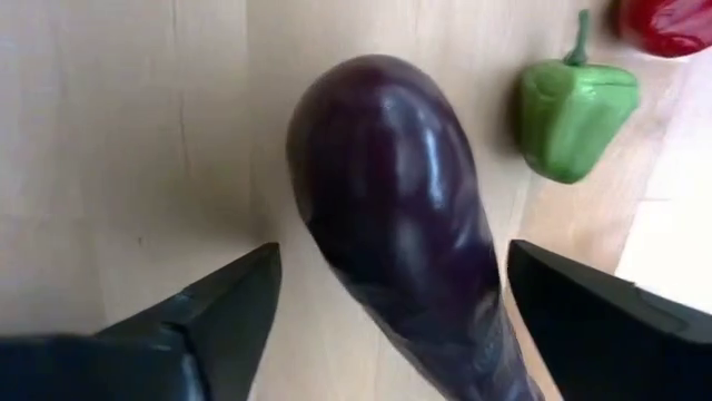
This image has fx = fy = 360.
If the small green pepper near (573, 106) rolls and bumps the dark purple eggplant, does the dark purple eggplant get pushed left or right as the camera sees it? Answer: Left
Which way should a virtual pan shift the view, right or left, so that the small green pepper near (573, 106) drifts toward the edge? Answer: Left
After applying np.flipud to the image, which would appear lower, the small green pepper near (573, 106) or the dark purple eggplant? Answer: The small green pepper
